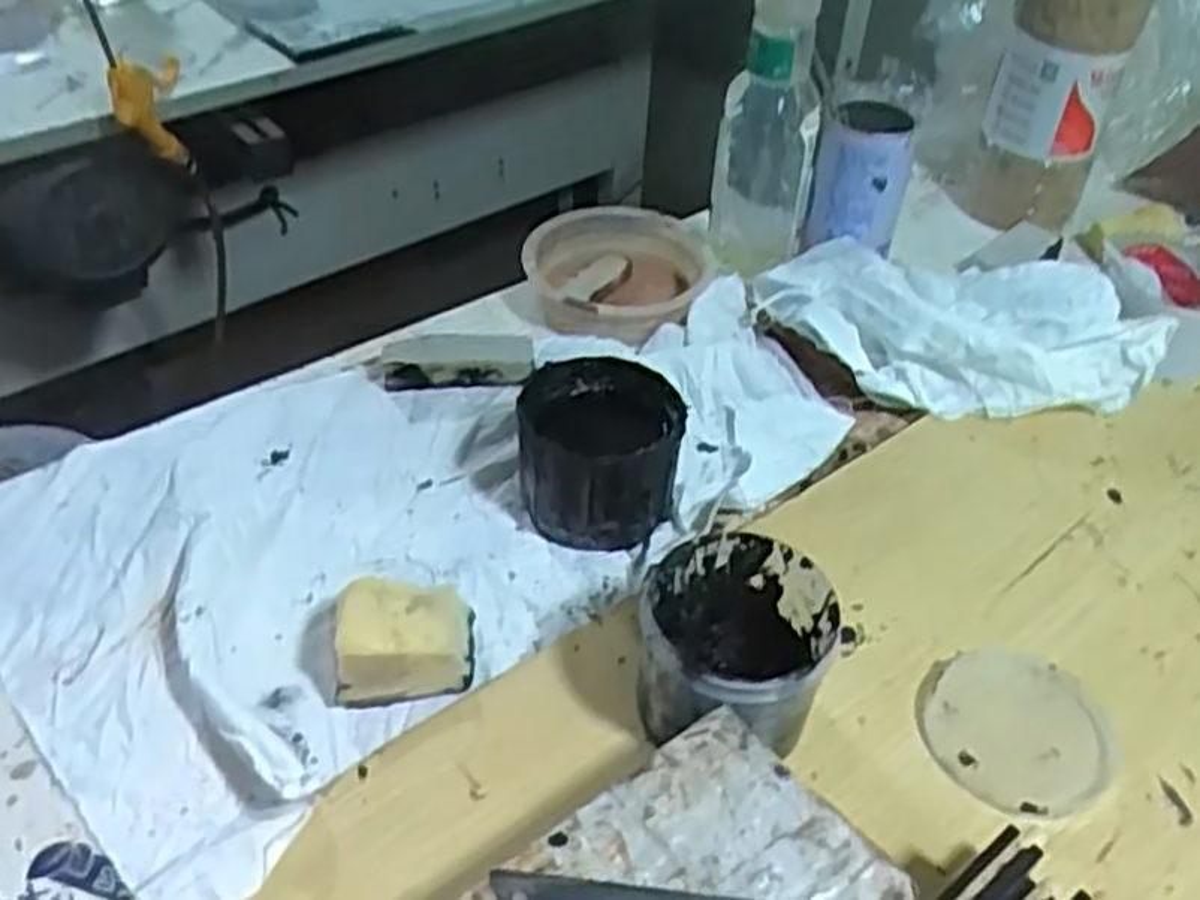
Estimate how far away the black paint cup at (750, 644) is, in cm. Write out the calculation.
Edge pixels: (779, 541), (780, 757)
Actual span ≈ 9.5 cm
Span in the image = sqrt((780 - 779)^2 + (757 - 541)^2) = 216 px
Focal length ≈ 1080 px
Depth = focal length * actual span / span in the image = 1080 * 9.5 / 216 = 47.5 cm
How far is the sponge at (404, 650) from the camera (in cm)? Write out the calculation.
Edge pixels: (334, 641), (473, 641)
Actual span ≈ 6.6 cm
Span in the image = 473 - 334 = 139 px
Depth = focal length * actual span / span in the image = 1080 * 6.6 / 139 = 51.3 cm
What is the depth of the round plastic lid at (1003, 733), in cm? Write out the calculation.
Edge pixels: (919, 730), (1111, 730)
Actual span ≈ 8.8 cm
Span in the image = 1111 - 919 = 192 px
Depth = focal length * actual span / span in the image = 1080 * 8.8 / 192 = 49.5 cm
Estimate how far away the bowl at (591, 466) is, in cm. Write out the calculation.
Edge pixels: (600, 357), (600, 551)
Actual span ≈ 10.5 cm
Span in the image = 551 - 357 = 194 px
Depth = focal length * actual span / span in the image = 1080 * 10.5 / 194 = 58.5 cm
